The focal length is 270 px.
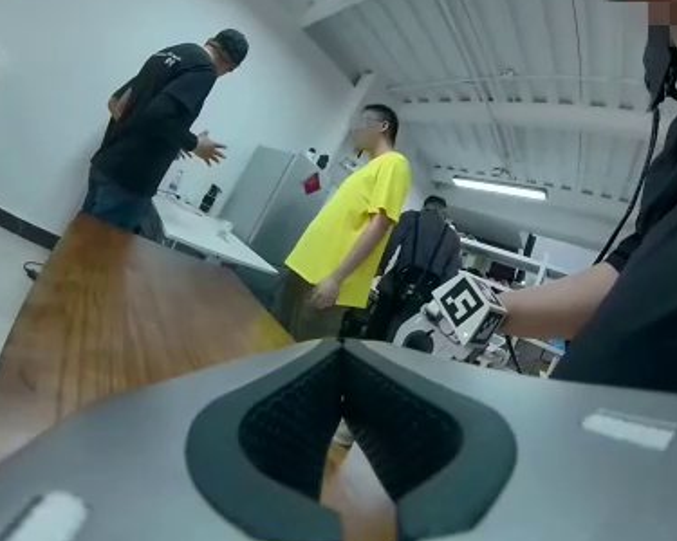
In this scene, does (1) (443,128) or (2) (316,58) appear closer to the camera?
(2) (316,58)

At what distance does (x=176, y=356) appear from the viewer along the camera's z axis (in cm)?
42.7

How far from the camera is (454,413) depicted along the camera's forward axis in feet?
0.244

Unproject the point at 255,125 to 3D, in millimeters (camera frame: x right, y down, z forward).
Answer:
(-734, -1230, 2057)

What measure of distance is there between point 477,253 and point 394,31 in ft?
9.955

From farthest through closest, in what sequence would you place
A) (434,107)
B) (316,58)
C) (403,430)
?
(434,107) > (316,58) > (403,430)

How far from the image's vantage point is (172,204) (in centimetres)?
152.8

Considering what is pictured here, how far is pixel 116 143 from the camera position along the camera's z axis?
818 millimetres

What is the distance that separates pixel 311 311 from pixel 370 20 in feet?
7.966

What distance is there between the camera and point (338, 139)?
8.158 ft

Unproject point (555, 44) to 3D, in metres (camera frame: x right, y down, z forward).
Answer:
(1.555, -1.471, 1.150)

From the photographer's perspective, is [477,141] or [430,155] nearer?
[477,141]

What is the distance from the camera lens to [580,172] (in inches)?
90.84

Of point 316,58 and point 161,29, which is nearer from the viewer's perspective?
point 161,29

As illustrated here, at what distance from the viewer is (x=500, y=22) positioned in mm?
1210

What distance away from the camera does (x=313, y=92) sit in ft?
7.459

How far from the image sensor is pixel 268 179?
1906 mm

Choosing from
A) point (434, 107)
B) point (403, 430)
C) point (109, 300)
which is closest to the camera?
point (403, 430)

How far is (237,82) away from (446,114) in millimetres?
2133

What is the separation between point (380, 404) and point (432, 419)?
0.023 meters

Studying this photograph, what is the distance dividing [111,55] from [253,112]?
3.987ft

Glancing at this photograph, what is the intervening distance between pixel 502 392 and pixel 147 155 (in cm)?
120.4

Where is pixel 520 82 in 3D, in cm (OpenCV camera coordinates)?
(157.6, -150.2, 166.0)
